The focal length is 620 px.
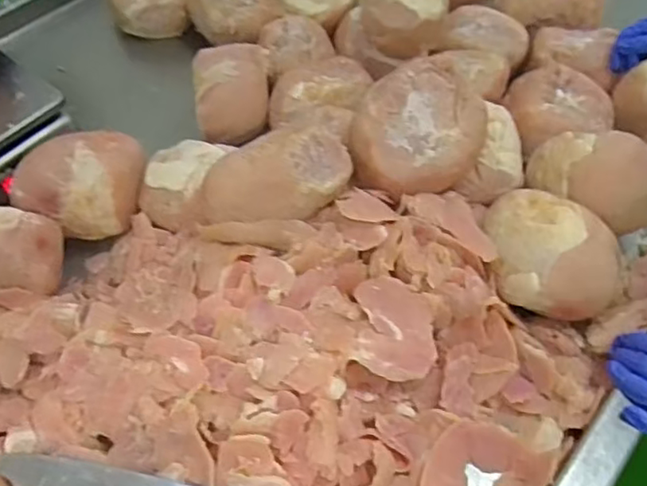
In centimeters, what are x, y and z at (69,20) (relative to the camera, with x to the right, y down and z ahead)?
(-40.7, -35.7, 99.1)

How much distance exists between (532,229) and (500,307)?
83mm

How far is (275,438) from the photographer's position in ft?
1.698

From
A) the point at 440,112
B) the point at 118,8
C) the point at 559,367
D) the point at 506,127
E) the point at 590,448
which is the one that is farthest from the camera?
the point at 118,8

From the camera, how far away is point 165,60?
3.286 feet

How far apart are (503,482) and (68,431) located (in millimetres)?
382

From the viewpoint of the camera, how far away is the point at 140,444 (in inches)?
21.54

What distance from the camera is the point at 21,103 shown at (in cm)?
75.9

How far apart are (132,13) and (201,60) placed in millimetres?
224

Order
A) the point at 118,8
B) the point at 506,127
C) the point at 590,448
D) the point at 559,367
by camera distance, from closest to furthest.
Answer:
the point at 590,448, the point at 559,367, the point at 506,127, the point at 118,8

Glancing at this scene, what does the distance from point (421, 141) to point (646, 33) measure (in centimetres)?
35.9

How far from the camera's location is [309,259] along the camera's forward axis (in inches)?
24.42

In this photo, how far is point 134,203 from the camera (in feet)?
2.323

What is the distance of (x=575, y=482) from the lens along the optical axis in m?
0.510

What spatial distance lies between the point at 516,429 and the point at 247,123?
47.8 centimetres

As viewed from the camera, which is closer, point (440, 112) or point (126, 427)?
point (126, 427)

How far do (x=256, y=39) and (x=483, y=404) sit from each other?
0.589 meters

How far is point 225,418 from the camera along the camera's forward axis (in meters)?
0.536

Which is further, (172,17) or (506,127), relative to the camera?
(172,17)

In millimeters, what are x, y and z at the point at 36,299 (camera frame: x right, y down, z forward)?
(-299, 58, 644)

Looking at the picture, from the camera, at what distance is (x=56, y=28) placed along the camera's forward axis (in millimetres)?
978

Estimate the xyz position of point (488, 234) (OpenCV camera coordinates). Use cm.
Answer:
(17.3, -0.9, 65.0)

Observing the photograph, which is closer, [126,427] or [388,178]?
[126,427]
